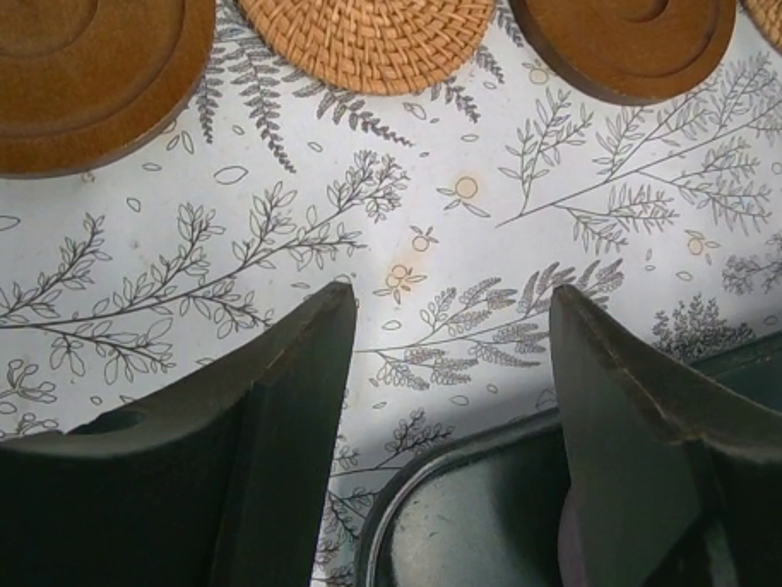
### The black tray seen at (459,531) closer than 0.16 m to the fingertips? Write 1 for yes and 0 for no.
1

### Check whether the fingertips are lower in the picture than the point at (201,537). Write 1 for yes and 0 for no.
0

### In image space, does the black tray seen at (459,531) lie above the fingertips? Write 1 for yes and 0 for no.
0

